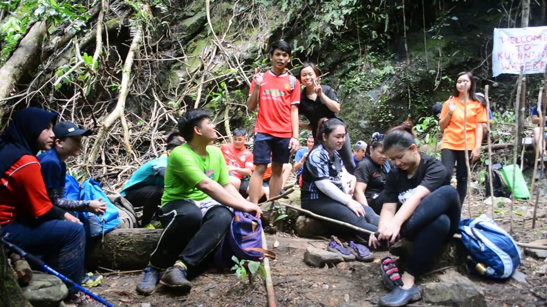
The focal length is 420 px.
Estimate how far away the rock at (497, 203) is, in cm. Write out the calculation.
Edge pixels: (483, 201), (510, 202)
Actual size ≈ 36.5 cm
Size in pixels = √((510 - 483)² + (202 - 201)²) = 27 px
Distance from the camera = focal length · actual size / size in pixels = 420 · 36.5 / 27 = 567.8 cm
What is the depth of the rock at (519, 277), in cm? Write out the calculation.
Edge pixels: (513, 274), (528, 283)
Actual size ≈ 14.4 cm
Size in pixels = √((528 - 513)² + (283 - 274)²) = 17 px
Distance from the camera = focal length · actual size / size in pixels = 420 · 14.4 / 17 = 355.8 cm
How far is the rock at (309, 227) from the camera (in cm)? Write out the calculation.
Edge pixels: (295, 223), (326, 232)
Actual size ≈ 35.4 cm
Size in pixels = √((326 - 295)² + (232 - 223)²) = 32 px
Distance from the camera = focal length · actual size / size in pixels = 420 · 35.4 / 32 = 464.6 cm
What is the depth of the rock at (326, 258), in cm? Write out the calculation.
Edge pixels: (304, 252), (344, 261)
Actual size ≈ 35.5 cm
Size in pixels = √((344 - 304)² + (261 - 252)²) = 41 px
Distance from the camera = focal length · actual size / size in pixels = 420 · 35.5 / 41 = 363.7 cm
